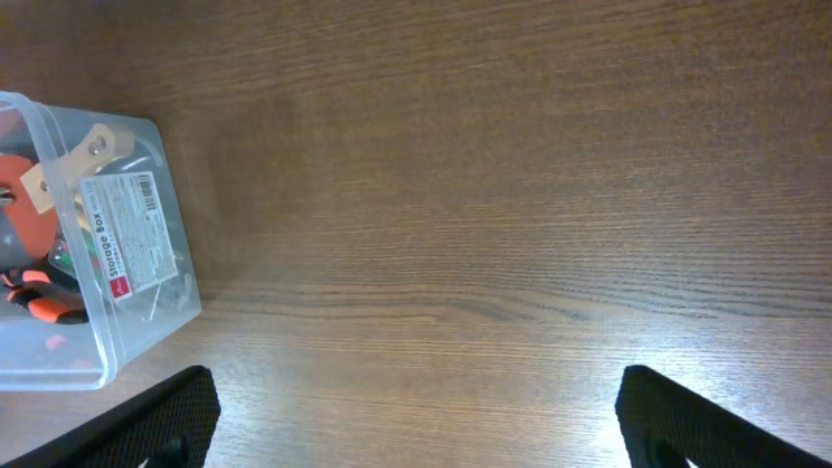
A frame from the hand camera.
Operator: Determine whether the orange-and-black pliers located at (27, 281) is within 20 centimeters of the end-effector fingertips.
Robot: no
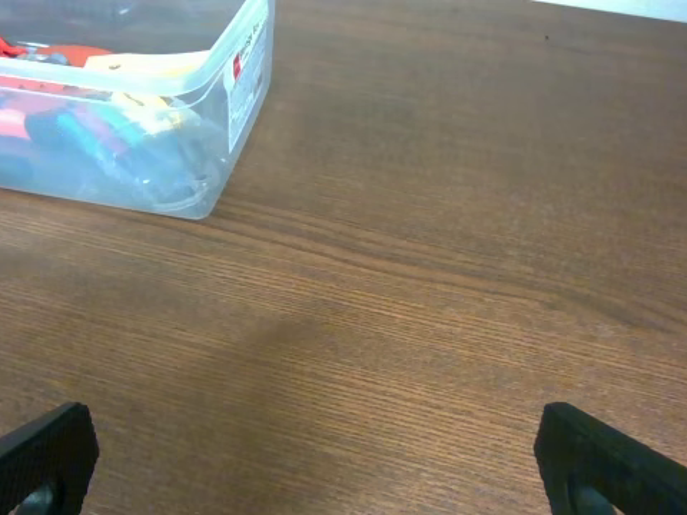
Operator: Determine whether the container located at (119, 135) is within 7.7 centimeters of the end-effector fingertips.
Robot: no
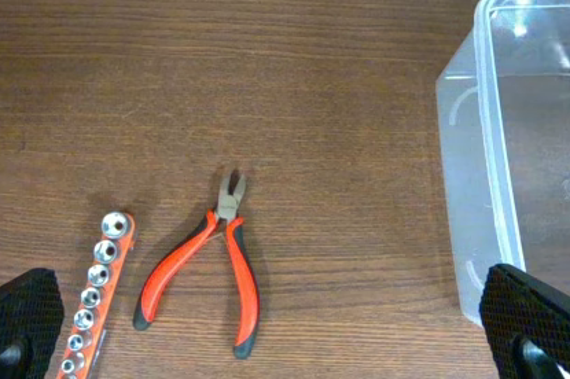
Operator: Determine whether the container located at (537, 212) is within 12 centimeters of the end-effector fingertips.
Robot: no
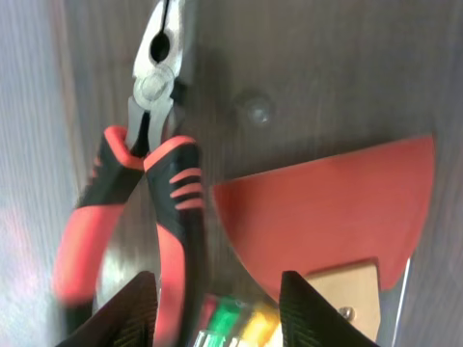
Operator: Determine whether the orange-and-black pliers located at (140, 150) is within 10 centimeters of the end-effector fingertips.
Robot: yes
